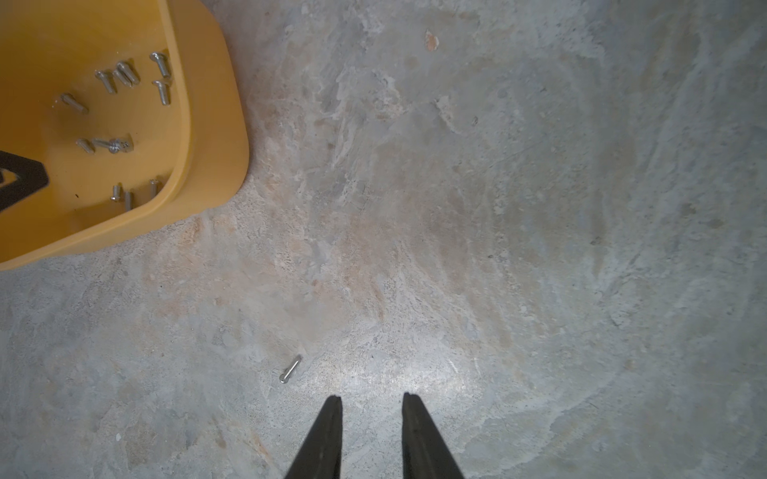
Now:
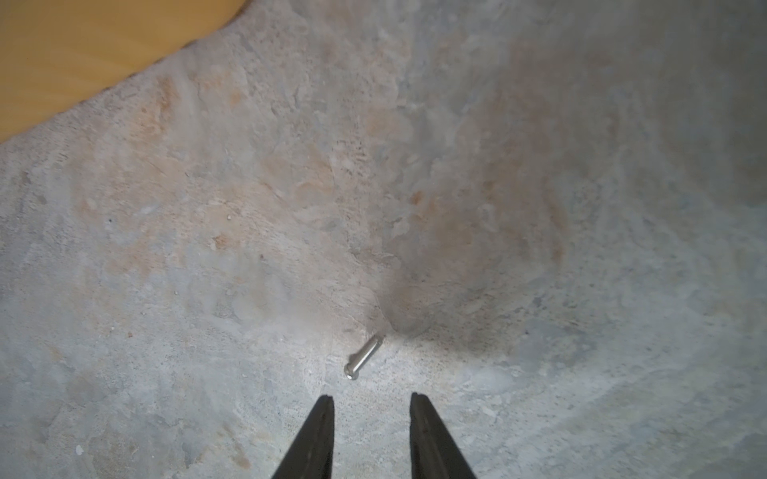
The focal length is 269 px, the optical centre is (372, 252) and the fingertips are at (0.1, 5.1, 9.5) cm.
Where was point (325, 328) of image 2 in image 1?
[272, 352]
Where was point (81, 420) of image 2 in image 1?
[123, 413]
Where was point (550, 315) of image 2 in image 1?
[382, 347]
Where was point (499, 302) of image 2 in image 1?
[357, 339]
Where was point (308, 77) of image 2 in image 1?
[264, 223]
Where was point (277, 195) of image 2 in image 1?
[248, 277]
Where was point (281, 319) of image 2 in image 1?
[248, 346]
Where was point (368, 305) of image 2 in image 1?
[294, 339]
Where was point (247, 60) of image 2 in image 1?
[237, 213]
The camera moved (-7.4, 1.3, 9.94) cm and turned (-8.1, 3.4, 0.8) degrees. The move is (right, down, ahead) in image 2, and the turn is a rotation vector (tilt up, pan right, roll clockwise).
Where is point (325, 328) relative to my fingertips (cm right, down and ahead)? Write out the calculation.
In image 1: (272, 352)
Lens distortion: small
Corrected for the turn = (272, 352) rotated by (8.1, -3.4, -0.8) degrees = (259, 314)
Disparity in x = 259 - 325 = -66 px
Pixels from centre = 259 - 372 = -113 px
Depth = (focal length * move right - pixels from centre * move ahead) / disparity = (269 * (-7.4) - (-113) * 9.94) / (-66) = (-1990.6 - (-1123.22)) / (-66) = -867.38 / (-66) = 13.1 cm
Right of the camera: about -2.3 cm
Down from the camera: about 3.5 cm
Offset = (right, down, depth) - fingertips = (-2.3, 3.5, 13.1) - (0.1, 5.1, 9.5) = (-2.4, -1.6, 3.6) cm
Between the fingers? no
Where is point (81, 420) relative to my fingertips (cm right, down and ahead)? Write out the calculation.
In image 1: (123, 413)
Lens distortion: small, but non-square pixels can throw off triangulation
Depth: about 18.9 cm
Right of the camera: about -20.5 cm
Down from the camera: about 11.0 cm
Offset = (right, down, depth) - fingertips = (-20.5, 11.0, 18.9) - (0.1, 5.1, 9.5) = (-20.6, 5.9, 9.4) cm
Between the fingers? no
